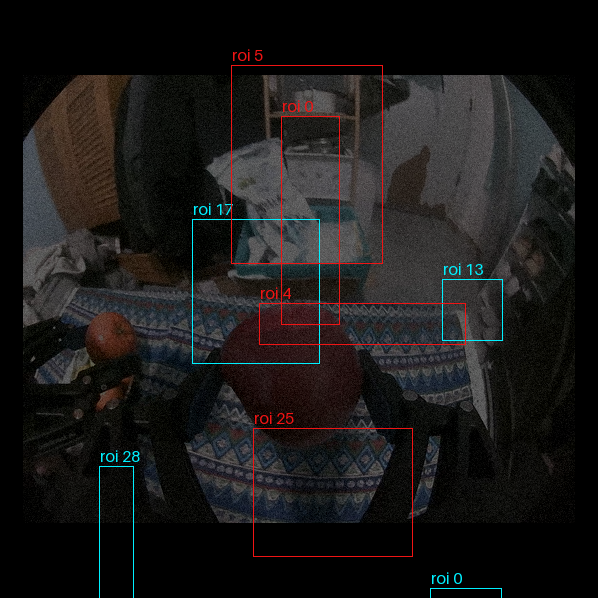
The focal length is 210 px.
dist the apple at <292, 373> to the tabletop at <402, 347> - 339 mm
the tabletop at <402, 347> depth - 338 mm
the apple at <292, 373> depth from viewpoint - 72 mm
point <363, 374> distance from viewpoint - 90 mm
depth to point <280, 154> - 506 mm
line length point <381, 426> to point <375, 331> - 311 mm
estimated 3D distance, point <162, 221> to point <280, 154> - 392 mm
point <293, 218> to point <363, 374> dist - 543 mm
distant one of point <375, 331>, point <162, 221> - point <162, 221>
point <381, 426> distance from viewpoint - 68 mm
